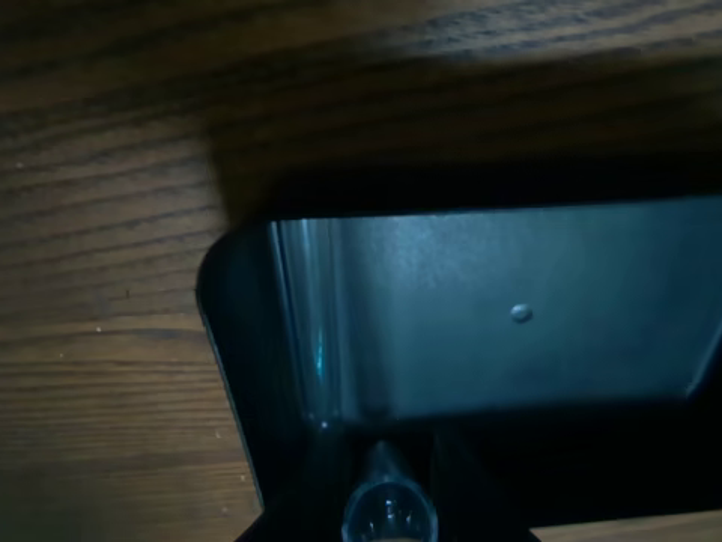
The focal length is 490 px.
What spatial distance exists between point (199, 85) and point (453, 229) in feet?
0.266

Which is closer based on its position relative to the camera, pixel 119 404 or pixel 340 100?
pixel 340 100

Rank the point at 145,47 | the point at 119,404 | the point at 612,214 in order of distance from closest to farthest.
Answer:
the point at 145,47 < the point at 612,214 < the point at 119,404

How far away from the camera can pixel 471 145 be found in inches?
5.38

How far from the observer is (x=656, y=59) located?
0.125 metres

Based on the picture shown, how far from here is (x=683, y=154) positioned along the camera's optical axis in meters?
0.139

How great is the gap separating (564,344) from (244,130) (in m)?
0.132

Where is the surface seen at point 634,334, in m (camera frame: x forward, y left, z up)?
(0.175, -0.102, -0.024)

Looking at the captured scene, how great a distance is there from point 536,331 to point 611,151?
0.067 metres

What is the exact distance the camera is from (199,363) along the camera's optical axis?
18.0cm

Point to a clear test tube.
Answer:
(385,514)

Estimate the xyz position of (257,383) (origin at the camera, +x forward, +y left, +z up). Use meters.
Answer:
(0.138, 0.029, -0.031)

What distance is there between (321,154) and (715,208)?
0.124 m

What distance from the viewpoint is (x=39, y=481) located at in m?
0.214

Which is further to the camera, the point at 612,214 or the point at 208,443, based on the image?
the point at 208,443

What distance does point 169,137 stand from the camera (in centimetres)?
13.4

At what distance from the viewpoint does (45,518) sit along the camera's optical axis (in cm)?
22.9

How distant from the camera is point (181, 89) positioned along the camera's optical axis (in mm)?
127
